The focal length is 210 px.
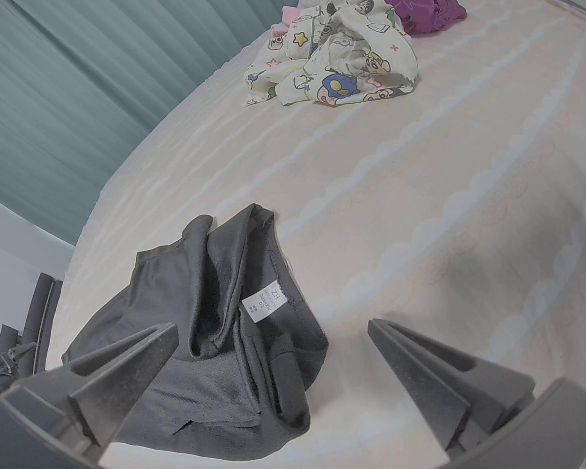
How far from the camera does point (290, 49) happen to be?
0.817 feet

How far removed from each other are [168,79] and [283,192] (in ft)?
4.99

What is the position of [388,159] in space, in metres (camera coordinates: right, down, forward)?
(0.081, -0.061, 0.162)

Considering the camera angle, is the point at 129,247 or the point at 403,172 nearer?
the point at 403,172

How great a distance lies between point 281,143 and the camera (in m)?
0.24

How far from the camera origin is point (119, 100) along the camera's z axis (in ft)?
3.17

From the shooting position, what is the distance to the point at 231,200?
23.3 cm

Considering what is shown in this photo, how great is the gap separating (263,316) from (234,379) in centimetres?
4.9

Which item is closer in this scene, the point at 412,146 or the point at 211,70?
the point at 412,146

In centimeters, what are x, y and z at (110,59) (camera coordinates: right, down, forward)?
(-114.0, -112.0, 74.9)

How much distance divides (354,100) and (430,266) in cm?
19.6

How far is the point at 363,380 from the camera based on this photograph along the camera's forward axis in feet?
0.34

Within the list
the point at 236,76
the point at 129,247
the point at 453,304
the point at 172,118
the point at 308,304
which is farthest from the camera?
the point at 172,118

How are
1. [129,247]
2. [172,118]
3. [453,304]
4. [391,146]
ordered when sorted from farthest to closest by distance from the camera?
[172,118], [129,247], [391,146], [453,304]

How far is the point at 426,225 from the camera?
127 millimetres

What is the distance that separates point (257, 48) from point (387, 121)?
85.8cm

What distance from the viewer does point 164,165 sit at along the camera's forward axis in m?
0.45

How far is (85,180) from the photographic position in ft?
4.11

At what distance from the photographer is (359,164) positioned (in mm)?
174

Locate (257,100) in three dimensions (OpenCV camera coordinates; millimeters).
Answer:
(-60, -245, 334)

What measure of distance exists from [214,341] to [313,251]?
0.10 metres

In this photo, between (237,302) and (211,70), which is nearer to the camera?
(237,302)

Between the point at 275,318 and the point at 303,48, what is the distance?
1.189ft
